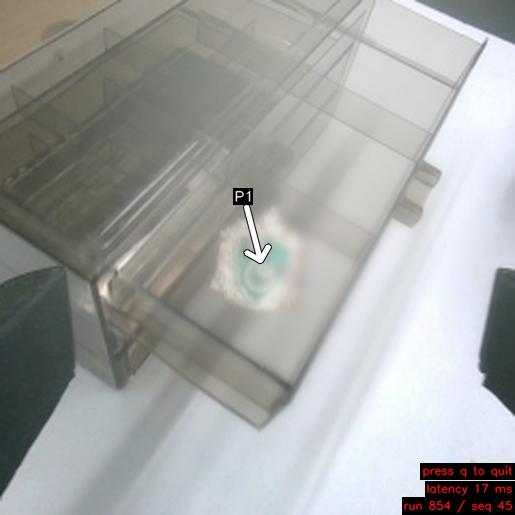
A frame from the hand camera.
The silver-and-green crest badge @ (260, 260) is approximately 3.2 centimeters in width.
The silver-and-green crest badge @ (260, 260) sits 17.0 centimeters from the camera.
